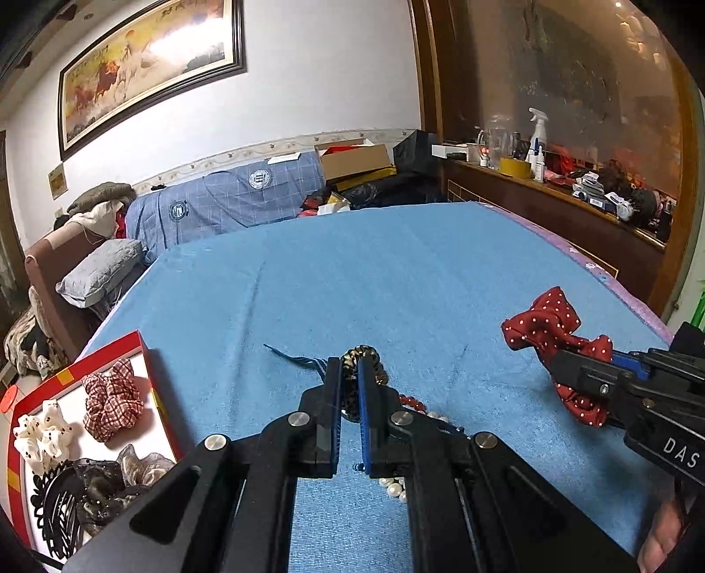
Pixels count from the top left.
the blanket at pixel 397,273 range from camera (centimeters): 37.3
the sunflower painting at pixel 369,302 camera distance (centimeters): not in view
